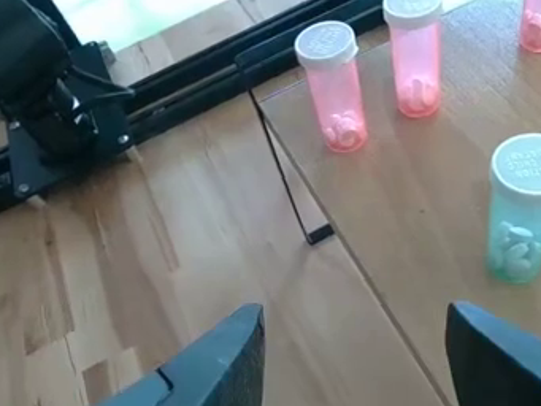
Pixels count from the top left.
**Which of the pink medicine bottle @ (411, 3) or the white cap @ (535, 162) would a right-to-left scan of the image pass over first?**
The white cap.

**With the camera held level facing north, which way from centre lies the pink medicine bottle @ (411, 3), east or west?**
East.

